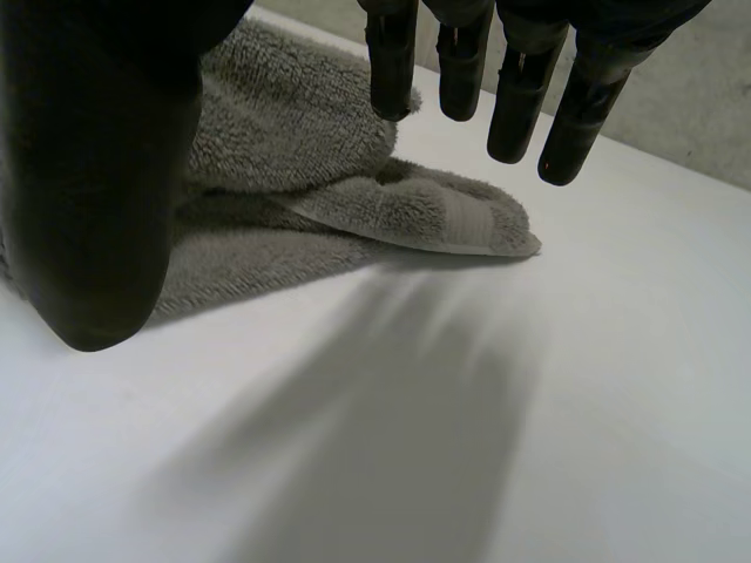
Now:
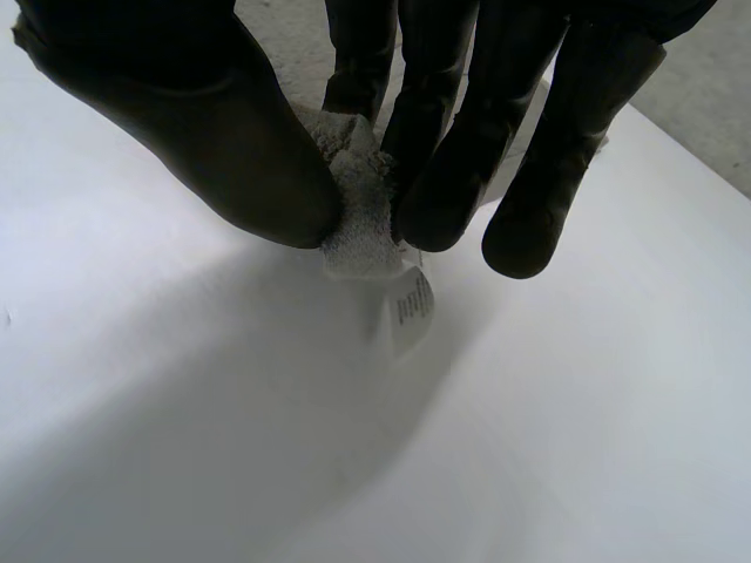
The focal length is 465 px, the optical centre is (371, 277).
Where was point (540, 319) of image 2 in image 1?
[601, 321]
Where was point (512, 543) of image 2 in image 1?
[661, 491]
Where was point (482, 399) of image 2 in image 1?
[589, 392]
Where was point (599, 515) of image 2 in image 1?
[712, 457]
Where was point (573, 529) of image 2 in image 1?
[699, 471]
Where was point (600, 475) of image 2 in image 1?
[699, 427]
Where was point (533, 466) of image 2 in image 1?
[648, 432]
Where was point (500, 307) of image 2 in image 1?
[569, 321]
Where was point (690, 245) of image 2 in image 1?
[683, 230]
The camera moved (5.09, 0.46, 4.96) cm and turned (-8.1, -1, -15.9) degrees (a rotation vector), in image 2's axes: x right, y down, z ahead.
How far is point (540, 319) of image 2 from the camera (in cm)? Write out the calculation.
Match in image 1: (601, 321)
Lens distortion: small
Without the rotation = (601, 321) rotated by (8.1, 1, 15.9) degrees = (596, 318)
Disparity in x = 596 − 540 = 56 px
Pixels from centre = 596 − 371 = 225 px
Depth = (focal length × move right − pixels from centre × move ahead) ÷ disparity = (465 × 5.09 − 225 × 4.96) ÷ 56 = (2366.85 − 1116) ÷ 56 = 1250.85 ÷ 56 = 22.3 cm
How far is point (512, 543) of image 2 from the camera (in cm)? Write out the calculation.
Match in image 1: (661, 491)
Lens distortion: small
Without the rotation = (661, 491) rotated by (8.1, 1, 15.9) degrees = (596, 485)
Disparity in x = 596 − 512 = 84 px
Pixels from centre = 596 − 371 = 225 px
Depth = (focal length × move right − pixels from centre × move ahead) ÷ disparity = (465 × 5.09 − 225 × 4.96) ÷ 84 = (2366.85 − 1116) ÷ 84 = 1250.85 ÷ 84 = 14.9 cm
